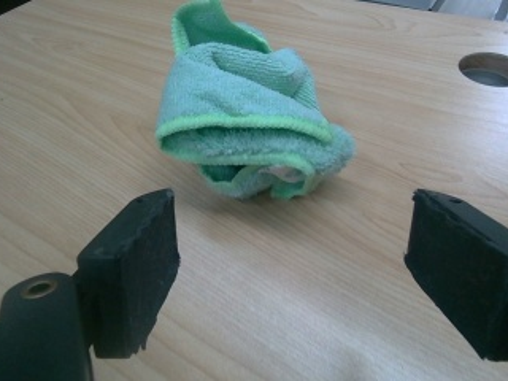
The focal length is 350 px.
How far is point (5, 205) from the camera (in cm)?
22.8
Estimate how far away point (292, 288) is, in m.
0.176
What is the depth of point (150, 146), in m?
0.253
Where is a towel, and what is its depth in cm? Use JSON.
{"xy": [243, 126], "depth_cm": 16.6}
